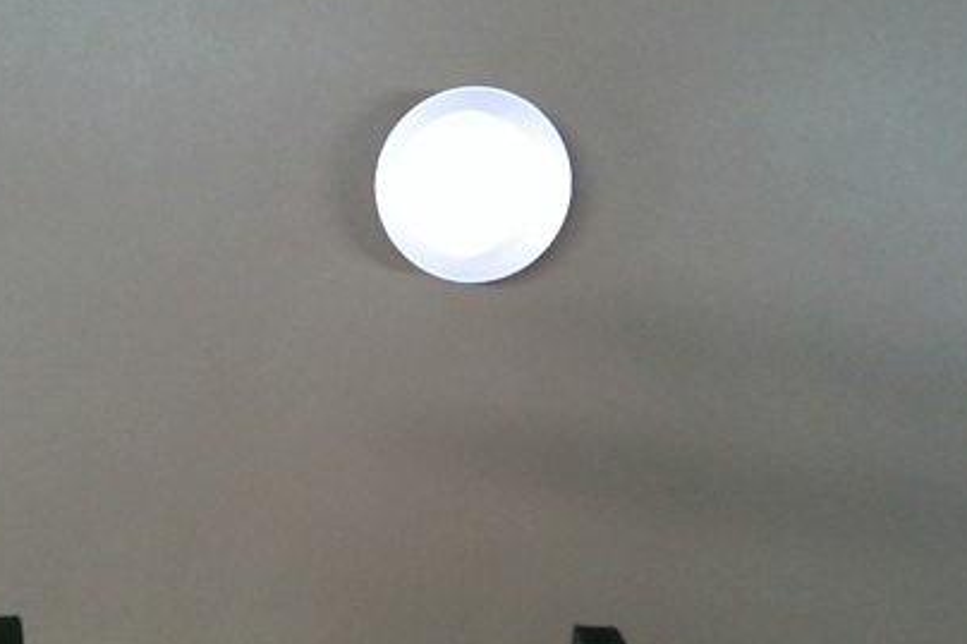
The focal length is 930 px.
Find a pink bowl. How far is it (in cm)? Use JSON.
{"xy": [470, 183], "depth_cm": 60.6}
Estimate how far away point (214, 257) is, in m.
0.632
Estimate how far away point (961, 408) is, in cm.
62.1
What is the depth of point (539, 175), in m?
0.590
